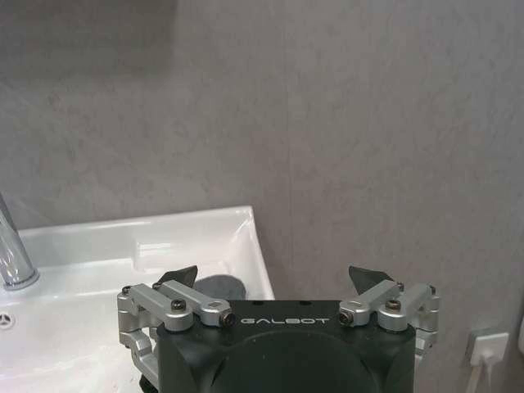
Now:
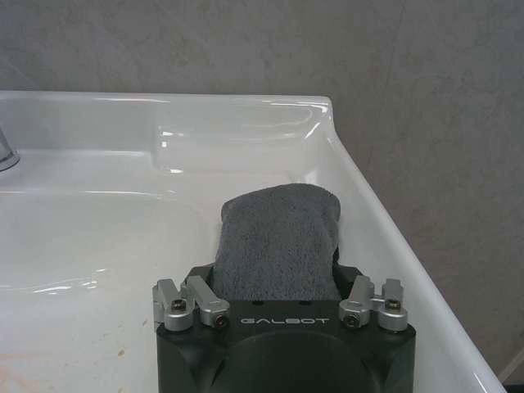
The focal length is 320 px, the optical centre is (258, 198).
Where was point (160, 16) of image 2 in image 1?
[134, 172]
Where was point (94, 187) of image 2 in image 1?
[94, 290]
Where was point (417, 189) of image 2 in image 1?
[334, 258]
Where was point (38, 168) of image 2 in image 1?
[53, 280]
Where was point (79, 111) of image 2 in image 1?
[81, 237]
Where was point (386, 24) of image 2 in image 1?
[279, 158]
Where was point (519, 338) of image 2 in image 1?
[462, 371]
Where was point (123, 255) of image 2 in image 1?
[115, 335]
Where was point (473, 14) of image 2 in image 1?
[333, 145]
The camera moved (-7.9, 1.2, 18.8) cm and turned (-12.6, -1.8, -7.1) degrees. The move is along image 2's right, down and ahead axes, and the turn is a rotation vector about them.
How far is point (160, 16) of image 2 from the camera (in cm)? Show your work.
Same point in image 1: (134, 172)
Lens distortion: small
Without the rotation = (134, 172) rotated by (12.6, 1.8, 7.1) degrees = (148, 84)
Parallax in y = 84 - 16 = 68 px
Pixels from centre = 84 - 198 = -114 px
Depth = (focal length * move down - pixels from centre * move ahead) / parallax = (320 * 1.2 - (-114) * 18.8) / 68 = (384 - (-2143.2)) / 68 = 2527.2 / 68 = 37.2 cm
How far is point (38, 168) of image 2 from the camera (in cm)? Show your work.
Same point in image 1: (53, 280)
Lens distortion: small
Without the rotation = (53, 280) rotated by (12.6, 1.8, 7.1) degrees = (67, 183)
Parallax in x = 67 - 38 = 29 px
Pixels from centre = 67 - 258 = -191 px
Depth = (focal length * move right - pixels from centre * move ahead) / parallax = (320 * (-7.9) - (-191) * 18.8) / 29 = (-2528 - (-3590.8)) / 29 = 1062.8 / 29 = 36.6 cm
